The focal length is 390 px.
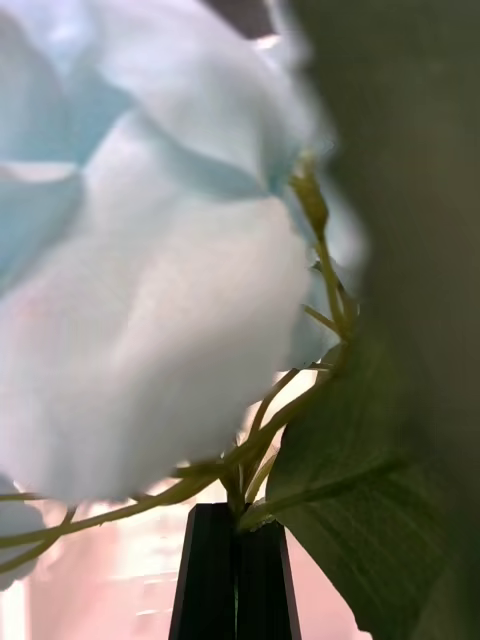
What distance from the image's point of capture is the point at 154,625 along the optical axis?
0.312m

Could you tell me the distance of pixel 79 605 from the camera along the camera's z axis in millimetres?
335

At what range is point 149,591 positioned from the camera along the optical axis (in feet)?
1.161

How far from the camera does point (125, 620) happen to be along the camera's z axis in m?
0.319

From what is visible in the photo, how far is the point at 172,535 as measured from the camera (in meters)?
0.388

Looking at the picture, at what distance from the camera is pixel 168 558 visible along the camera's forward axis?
383 mm

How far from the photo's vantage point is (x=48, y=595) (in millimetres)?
314
